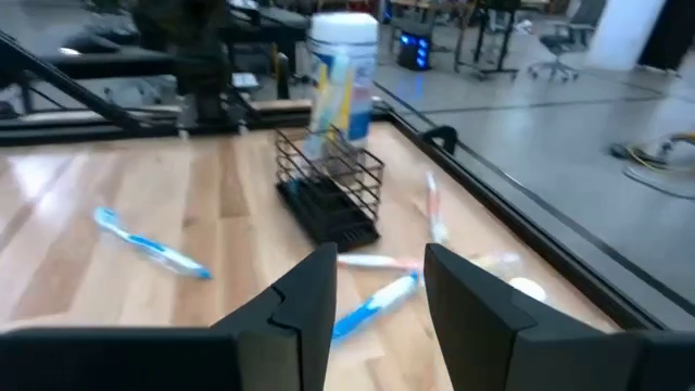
est. distance the point at (545, 214) to the caddy at (379, 284) (cm): 205
the caddy at (379, 284) depth (cm): 36
depth of the point at (426, 114) (cm): 342
the point at (404, 51) distance from viewpoint (cm): 478
deeper object, the point at (545, 214) vs the point at (223, 194): point at (545, 214)
distance from camera to the point at (591, 193) (cm): 230
